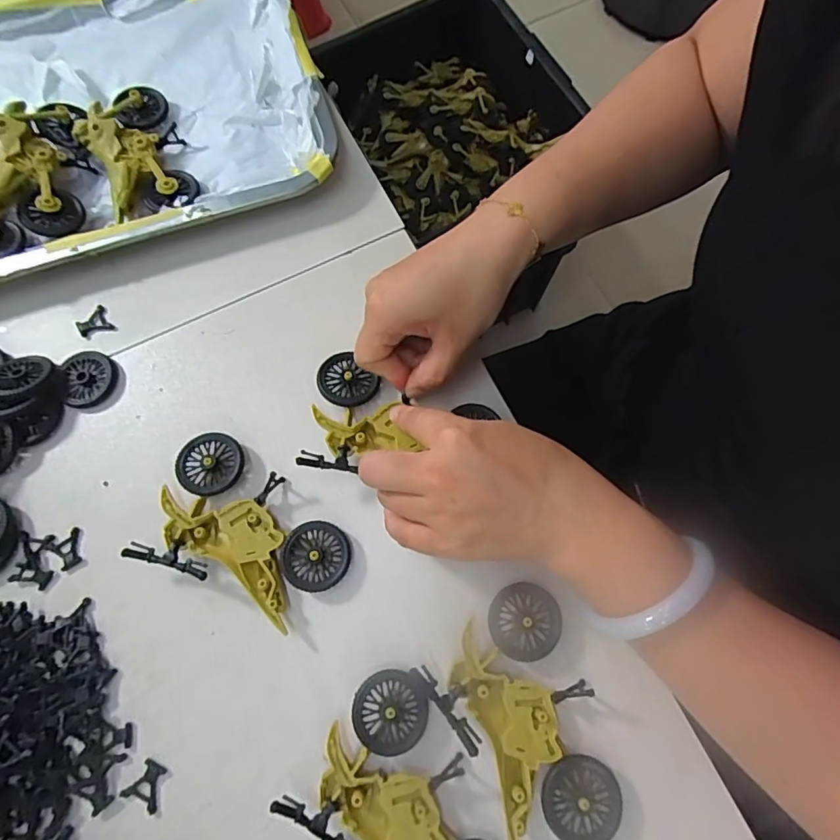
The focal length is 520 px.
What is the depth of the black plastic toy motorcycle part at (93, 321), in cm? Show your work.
Opposite edges: (76, 329), (107, 312)
Physical span ≈ 2.3 cm
Apparent span = √((107 - 76)² + (329 - 312)²) = 35 px
Depth = focal length × physical span / apparent span = 520 × 2.3 / 35 = 34.2 cm
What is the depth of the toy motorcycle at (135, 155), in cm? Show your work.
Opposite edges: (118, 96), (172, 207)
Physical span ≈ 8.8 cm
Apparent span = √((172 - 118)² + (207 - 96)²) = 123 px
Depth = focal length × physical span / apparent span = 520 × 8.8 / 123 = 37.2 cm
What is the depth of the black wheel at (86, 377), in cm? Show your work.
Opposite edges: (60, 372), (120, 372)
Physical span ≈ 3.8 cm
Apparent span = 120 - 60 = 60 px
Depth = focal length × physical span / apparent span = 520 × 3.8 / 60 = 32.9 cm
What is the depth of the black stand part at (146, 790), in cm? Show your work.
Opposite edges: (150, 758), (126, 799)
Physical span ≈ 2.4 cm
Apparent span = √((150 - 126)² + (799 - 758)²) = 48 px
Depth = focal length × physical span / apparent span = 520 × 2.4 / 48 = 26.0 cm
